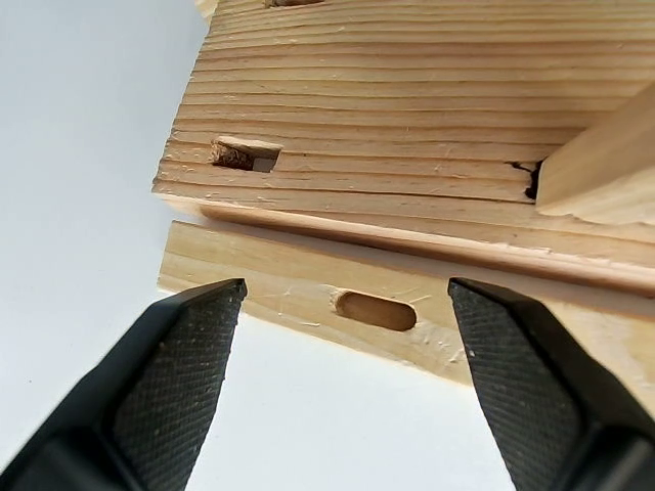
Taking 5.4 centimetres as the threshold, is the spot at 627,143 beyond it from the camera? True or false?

true

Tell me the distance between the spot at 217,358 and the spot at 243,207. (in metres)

My estimate is 0.076 metres.

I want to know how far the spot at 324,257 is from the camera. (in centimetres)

Maybe 12.5 centimetres.

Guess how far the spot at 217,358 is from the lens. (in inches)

It's about 3.2 inches away.

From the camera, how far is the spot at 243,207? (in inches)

It's 5.4 inches away.

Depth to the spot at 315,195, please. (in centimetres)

It's about 12.7 centimetres away.

